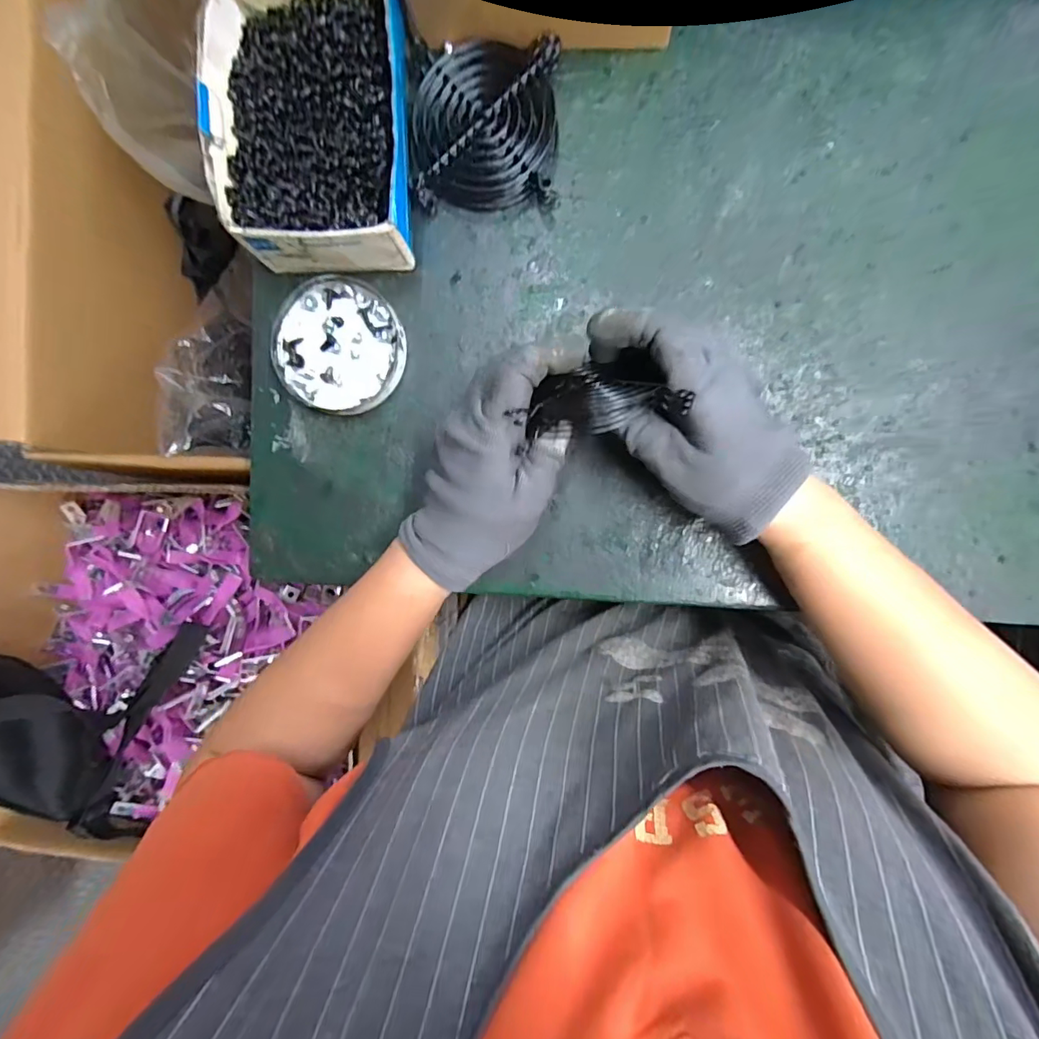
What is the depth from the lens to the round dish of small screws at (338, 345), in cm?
33.4
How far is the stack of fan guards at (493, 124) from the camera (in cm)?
31.0
